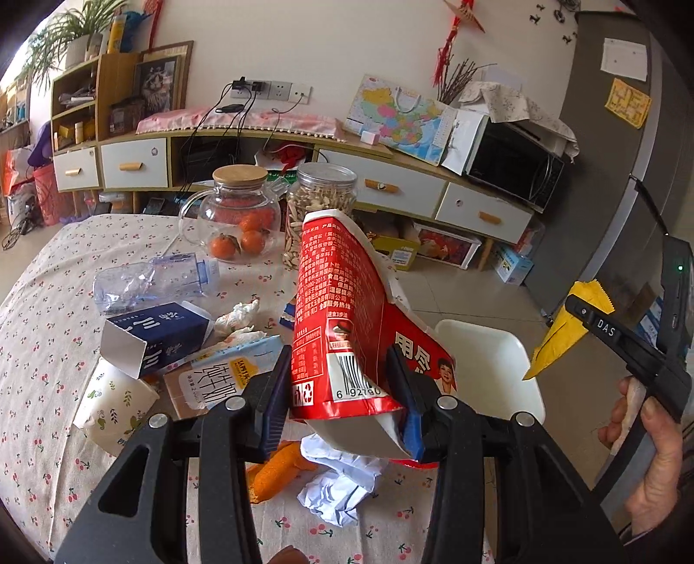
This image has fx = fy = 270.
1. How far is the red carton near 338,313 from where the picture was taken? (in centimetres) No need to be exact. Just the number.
9
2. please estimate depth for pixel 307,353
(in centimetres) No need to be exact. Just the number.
9
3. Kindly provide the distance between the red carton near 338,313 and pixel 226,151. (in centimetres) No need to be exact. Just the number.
101
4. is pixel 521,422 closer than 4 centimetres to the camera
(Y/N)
N
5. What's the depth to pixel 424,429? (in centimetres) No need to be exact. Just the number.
7
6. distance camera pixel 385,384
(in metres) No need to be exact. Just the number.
0.10
